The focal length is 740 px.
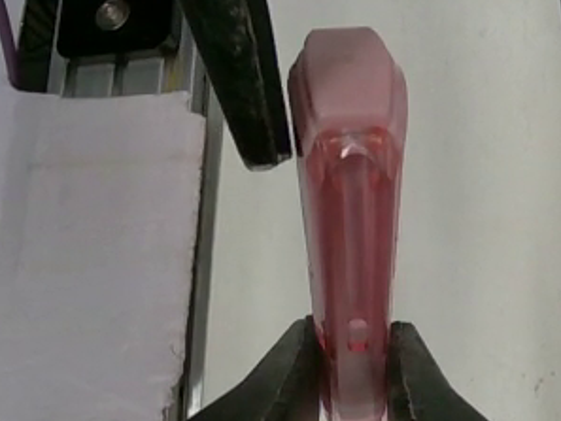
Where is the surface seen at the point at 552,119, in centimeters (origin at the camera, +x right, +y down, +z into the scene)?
(12.8, -4.3, 33.8)

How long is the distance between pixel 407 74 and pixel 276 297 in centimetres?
12.8

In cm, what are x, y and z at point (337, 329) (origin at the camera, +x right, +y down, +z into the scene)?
(0.9, 1.9, 11.5)

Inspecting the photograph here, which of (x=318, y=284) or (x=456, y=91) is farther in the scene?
(x=456, y=91)

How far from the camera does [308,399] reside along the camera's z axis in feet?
0.38

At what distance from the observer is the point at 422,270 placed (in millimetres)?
337

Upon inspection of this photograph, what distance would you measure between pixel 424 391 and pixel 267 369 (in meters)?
0.03

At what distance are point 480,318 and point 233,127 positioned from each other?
258 millimetres

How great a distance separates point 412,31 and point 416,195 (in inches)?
3.49

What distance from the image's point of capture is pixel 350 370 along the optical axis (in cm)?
12.5

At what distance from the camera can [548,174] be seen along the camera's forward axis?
331mm

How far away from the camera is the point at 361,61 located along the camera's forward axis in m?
0.09

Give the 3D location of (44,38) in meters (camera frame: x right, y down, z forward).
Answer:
(-0.134, -0.098, 0.455)

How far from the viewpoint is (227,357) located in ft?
1.17

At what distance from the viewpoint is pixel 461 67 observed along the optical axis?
362mm

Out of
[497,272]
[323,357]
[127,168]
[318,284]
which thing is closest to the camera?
[318,284]

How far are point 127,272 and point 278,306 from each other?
0.08 meters

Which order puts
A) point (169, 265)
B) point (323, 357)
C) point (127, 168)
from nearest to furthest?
point (323, 357)
point (169, 265)
point (127, 168)

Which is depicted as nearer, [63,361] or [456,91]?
[456,91]

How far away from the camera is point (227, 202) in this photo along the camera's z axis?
382 mm

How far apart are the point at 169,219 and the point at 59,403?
10.5 centimetres

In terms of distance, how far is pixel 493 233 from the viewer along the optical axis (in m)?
0.33

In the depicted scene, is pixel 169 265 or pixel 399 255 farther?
pixel 169 265
